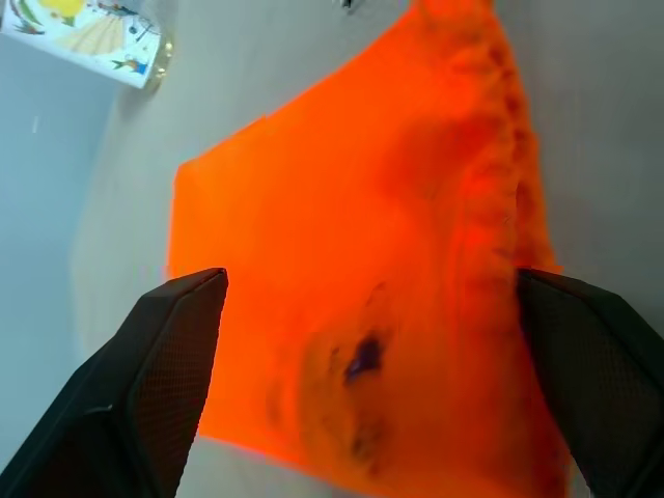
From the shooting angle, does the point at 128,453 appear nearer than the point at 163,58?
Yes

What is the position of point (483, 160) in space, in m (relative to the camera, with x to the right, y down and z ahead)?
(0.035, -0.021, 0.096)

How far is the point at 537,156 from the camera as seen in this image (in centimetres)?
9.7

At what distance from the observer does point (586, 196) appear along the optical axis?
89mm

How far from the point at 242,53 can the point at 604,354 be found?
23.4cm

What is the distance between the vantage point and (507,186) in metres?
0.093

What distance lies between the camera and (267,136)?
0.176 m

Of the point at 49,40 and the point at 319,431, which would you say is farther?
the point at 49,40

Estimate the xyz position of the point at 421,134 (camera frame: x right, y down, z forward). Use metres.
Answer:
(0.023, -0.030, 0.108)

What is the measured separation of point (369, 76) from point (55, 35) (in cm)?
33.0

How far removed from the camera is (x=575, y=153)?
0.092 m

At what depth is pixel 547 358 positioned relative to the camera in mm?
80

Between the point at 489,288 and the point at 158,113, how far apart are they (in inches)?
13.13

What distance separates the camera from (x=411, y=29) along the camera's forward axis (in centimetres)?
11.8

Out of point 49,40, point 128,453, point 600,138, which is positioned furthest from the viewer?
point 49,40

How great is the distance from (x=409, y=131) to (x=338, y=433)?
0.276 ft

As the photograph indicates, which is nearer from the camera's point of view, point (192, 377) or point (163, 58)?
point (192, 377)

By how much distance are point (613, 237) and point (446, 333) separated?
40 millimetres

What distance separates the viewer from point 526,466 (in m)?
0.079

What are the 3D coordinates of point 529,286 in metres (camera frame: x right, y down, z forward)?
(0.043, 0.008, 0.089)

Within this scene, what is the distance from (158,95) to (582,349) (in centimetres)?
37.2

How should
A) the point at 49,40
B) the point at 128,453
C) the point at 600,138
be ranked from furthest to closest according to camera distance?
the point at 49,40 > the point at 600,138 > the point at 128,453

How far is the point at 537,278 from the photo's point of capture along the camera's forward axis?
8.8 centimetres
